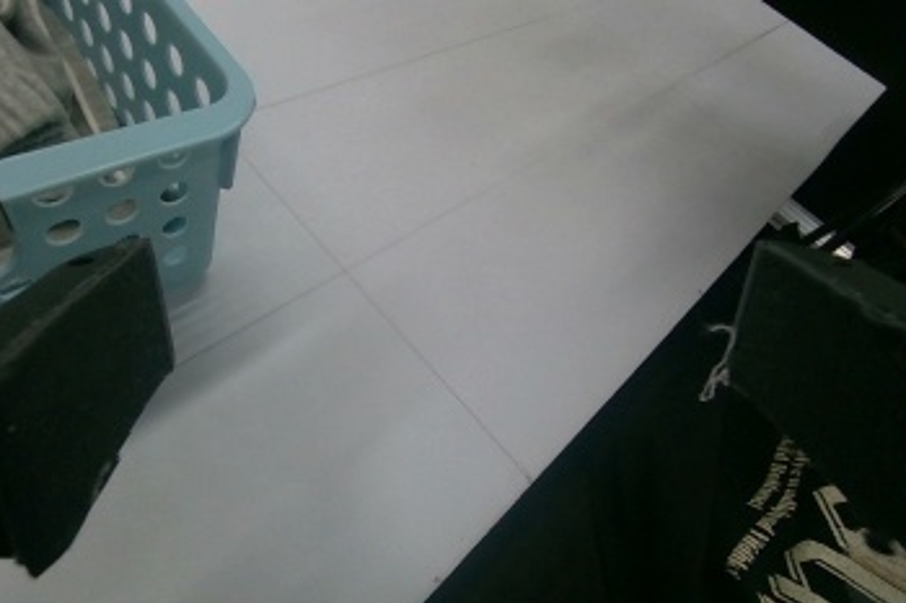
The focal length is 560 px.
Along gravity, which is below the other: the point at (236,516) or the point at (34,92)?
The point at (236,516).
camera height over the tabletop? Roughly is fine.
18 centimetres.
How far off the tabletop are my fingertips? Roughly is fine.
10 centimetres.
